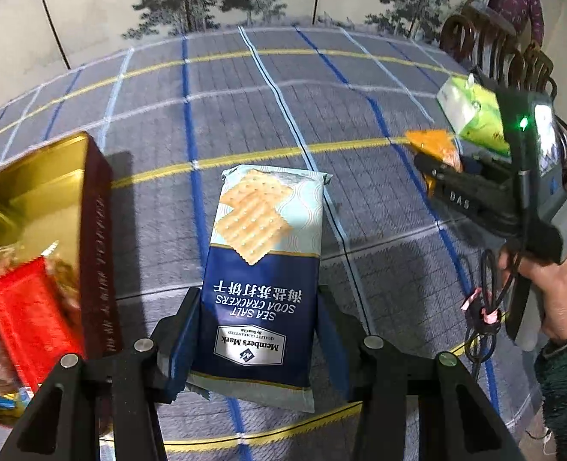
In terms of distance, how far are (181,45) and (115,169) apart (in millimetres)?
280

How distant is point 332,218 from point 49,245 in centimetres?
25.4

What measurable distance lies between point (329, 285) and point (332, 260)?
0.062 feet

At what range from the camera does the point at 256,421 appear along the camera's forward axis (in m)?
0.136

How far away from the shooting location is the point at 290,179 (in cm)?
13.3

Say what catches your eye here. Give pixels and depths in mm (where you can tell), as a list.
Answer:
- open gold-lined toffee tin (33, 200): 184 mm
- red packet (29, 316)

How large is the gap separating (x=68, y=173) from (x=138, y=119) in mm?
100

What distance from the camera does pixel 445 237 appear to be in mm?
214

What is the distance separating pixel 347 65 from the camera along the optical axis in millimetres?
338

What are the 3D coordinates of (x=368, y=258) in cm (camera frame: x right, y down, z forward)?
(6.6, 2.2, 19.7)

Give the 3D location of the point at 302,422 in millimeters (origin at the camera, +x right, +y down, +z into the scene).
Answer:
(15, 124, 138)

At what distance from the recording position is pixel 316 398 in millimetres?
147

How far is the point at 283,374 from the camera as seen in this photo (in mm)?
92

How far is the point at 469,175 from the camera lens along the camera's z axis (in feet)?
0.580

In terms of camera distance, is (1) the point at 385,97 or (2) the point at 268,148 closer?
(2) the point at 268,148

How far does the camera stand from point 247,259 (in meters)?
0.114

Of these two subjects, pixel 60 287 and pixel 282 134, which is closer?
pixel 60 287

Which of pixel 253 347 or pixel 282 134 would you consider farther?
pixel 282 134
